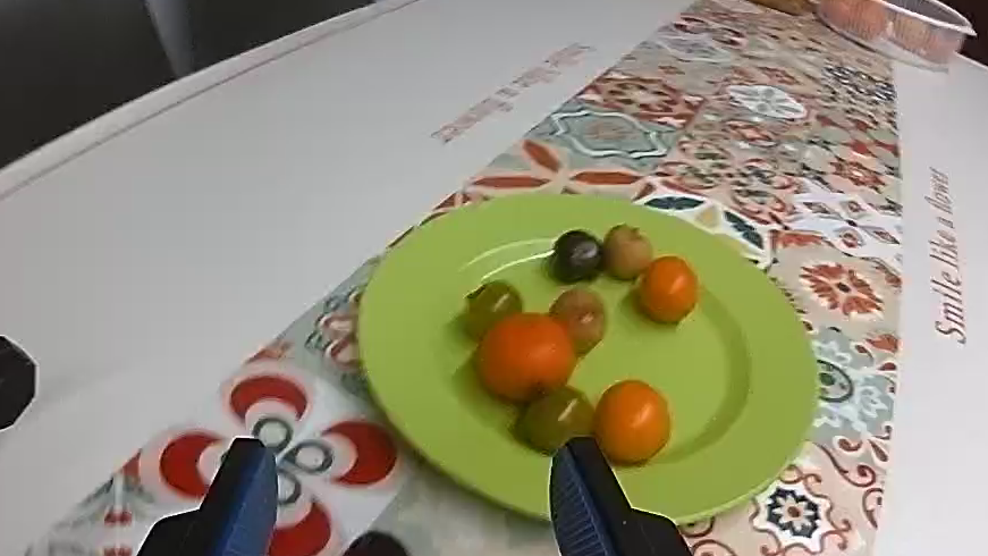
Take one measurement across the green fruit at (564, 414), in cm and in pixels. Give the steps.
Real size ~ 3.0 cm
Edges: (522, 438), (589, 401)
Size in the image = sqrt((589 - 522)**2 + (438 - 401)**2) = 77 px
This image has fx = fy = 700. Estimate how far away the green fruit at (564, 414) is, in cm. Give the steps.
Depth = focal length * real size / size in the image = 700 * 3.0 / 77 = 27.3 cm
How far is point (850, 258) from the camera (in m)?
0.397
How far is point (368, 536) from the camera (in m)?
0.228
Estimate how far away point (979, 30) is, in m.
1.647
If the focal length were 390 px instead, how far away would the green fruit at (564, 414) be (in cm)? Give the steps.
Depth = focal length * real size / size in the image = 390 * 3.0 / 77 = 15.2 cm
